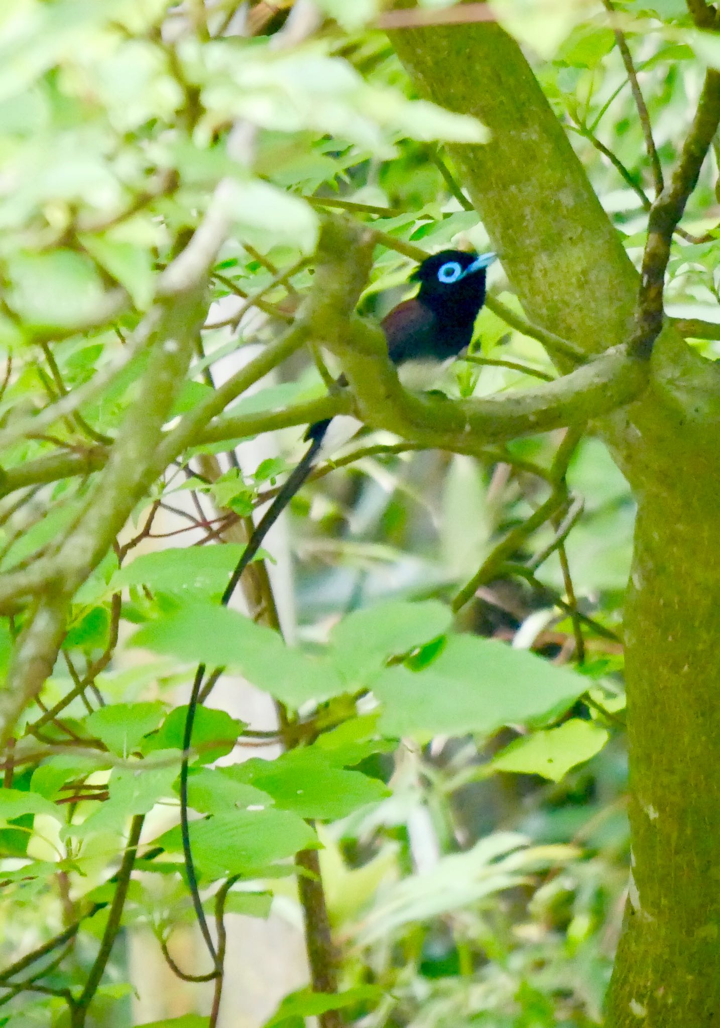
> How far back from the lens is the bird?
Around 83.2 centimeters
